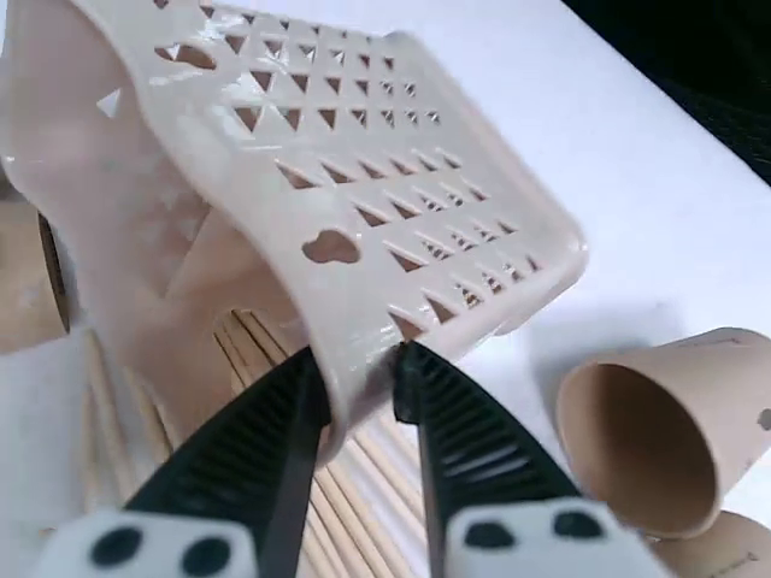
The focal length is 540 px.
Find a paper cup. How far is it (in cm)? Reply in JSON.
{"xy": [665, 424], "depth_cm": 25.9}
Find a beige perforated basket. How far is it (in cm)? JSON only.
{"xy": [394, 222], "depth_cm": 16.2}
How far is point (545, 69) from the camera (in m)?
0.36
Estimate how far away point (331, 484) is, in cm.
21.7
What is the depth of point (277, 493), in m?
0.09
